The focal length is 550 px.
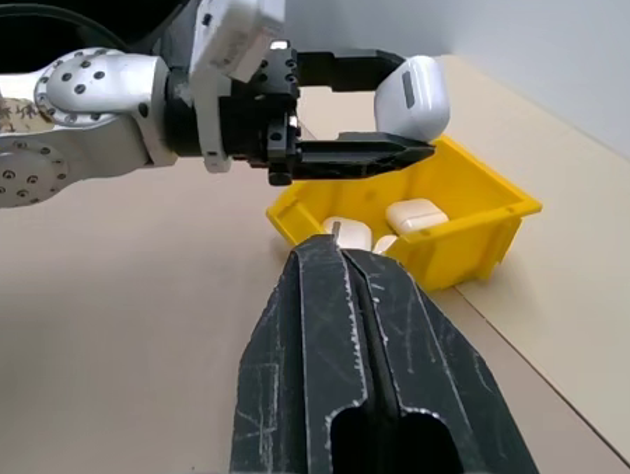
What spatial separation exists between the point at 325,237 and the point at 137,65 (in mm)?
219

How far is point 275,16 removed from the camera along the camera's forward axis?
0.731ft

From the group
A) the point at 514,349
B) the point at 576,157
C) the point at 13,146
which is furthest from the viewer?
the point at 576,157

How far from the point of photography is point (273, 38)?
0.754 feet

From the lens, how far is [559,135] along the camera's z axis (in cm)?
73.1

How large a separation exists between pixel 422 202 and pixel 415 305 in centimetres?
42.7

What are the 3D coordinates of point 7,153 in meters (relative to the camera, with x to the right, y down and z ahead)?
(-0.150, -0.041, 0.263)

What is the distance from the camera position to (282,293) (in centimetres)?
7.4

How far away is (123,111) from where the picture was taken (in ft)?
0.87

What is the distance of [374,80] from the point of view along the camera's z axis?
302 millimetres

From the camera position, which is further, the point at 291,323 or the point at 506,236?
the point at 506,236

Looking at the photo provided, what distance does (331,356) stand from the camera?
0.06 metres

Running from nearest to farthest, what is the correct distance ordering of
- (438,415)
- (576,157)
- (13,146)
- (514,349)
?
(438,415), (13,146), (514,349), (576,157)

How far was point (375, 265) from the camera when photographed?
0.257 ft

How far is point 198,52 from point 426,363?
0.22 metres

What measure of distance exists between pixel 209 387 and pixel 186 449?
0.04 m

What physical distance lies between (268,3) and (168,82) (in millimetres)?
81

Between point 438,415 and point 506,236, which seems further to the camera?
point 506,236

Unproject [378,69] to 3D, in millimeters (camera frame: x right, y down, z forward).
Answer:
(34, -90, 296)

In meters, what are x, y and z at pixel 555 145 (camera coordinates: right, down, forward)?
(0.304, -0.116, 0.701)

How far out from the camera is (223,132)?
0.27 m

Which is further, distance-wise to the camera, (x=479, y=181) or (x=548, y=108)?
(x=548, y=108)

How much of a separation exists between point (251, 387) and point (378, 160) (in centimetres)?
22.3
